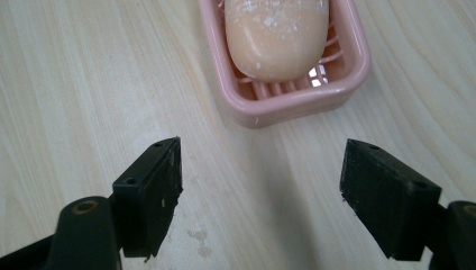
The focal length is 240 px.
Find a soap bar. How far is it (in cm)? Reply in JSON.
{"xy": [275, 28], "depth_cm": 12.4}
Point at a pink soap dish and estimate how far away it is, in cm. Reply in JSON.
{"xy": [262, 104], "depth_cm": 13.0}
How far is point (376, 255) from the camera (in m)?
0.146
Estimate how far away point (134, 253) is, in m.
0.070
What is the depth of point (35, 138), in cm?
17.5
